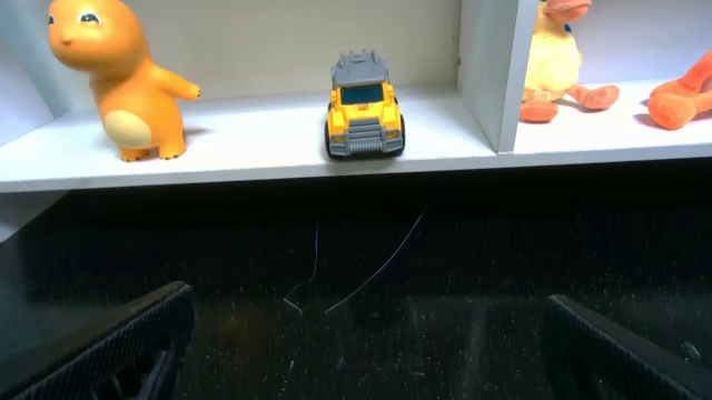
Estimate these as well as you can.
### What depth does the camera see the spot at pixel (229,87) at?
Roughly 46.5 cm.

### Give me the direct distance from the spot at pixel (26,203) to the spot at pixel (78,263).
My estimate is 14.7 cm.

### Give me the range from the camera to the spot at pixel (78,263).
The depth is 37.0 cm.

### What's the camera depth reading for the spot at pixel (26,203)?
The spot at pixel (26,203) sits about 43.8 cm away.

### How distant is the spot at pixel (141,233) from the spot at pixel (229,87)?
roughly 21.0 cm

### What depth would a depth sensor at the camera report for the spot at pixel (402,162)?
Roughly 29.1 cm.

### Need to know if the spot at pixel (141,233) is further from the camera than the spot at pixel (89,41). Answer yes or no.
yes

